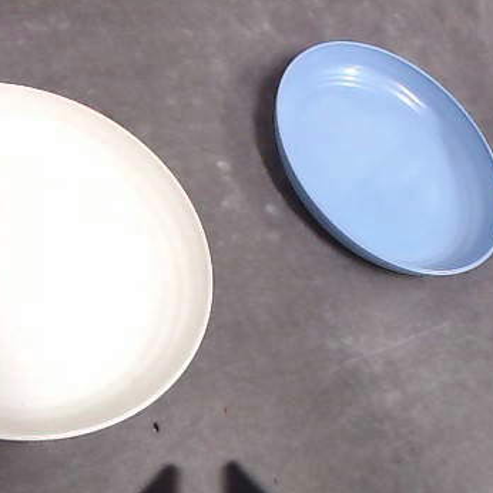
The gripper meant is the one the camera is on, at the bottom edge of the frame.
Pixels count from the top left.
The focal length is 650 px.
which direction should the robot hand go, and how much, to face the blue plate @ [391, 156] straight on
Measure in millimetres. Count left and down as positive.
Answer: -144, -20
For alignment with the white plate @ [4, 257], would you move the gripper left or right?
Answer: left
From this vantage point, how far off is the white plate @ [4, 257] (millimetres)?
Answer: 345
Compute the distance along the gripper's forward axis from the finger tips to the blue plate @ [391, 156]. Measure in millimetres.
Answer: 409
